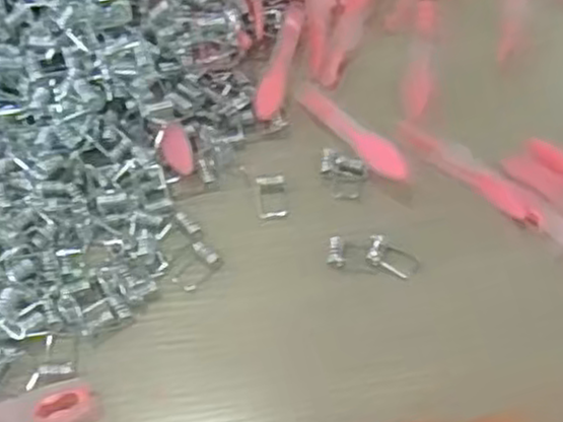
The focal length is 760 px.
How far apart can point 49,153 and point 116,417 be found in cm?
13.2

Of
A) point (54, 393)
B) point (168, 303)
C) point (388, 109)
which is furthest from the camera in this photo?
point (388, 109)

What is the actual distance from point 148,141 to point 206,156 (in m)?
0.03

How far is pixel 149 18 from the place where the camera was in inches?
15.07

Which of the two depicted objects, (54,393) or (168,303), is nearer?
(54,393)

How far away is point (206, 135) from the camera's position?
38.2cm

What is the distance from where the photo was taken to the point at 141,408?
1.079 feet

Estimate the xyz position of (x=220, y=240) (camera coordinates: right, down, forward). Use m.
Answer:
(-0.029, 0.014, 0.359)

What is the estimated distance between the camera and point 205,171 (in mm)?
375

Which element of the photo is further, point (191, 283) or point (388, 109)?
point (388, 109)

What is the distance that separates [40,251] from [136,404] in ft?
0.27

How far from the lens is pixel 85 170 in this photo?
367mm

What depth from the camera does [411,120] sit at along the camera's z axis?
38.8cm

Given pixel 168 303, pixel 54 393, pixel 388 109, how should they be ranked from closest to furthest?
pixel 54 393 < pixel 168 303 < pixel 388 109

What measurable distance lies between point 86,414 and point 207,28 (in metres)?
0.19

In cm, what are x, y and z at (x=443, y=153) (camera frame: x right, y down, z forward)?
(7.9, -2.8, 37.4)

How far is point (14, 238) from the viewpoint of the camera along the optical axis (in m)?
0.35

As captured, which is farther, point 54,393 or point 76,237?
point 76,237

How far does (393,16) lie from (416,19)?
1.3cm

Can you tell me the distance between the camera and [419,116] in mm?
389

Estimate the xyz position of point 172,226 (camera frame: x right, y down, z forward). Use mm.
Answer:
(-51, 8, 358)

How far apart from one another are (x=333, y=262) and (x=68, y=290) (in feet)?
0.40

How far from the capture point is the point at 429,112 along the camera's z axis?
389 mm
